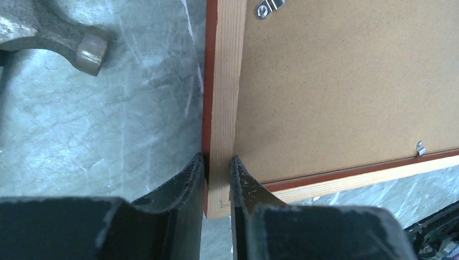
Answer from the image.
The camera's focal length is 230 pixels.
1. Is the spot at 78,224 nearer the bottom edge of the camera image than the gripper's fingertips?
Yes.
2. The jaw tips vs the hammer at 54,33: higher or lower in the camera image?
In the camera image, the jaw tips appear lower than the hammer at 54,33.
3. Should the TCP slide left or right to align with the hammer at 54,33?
To reach the hammer at 54,33, the hand has to go left.
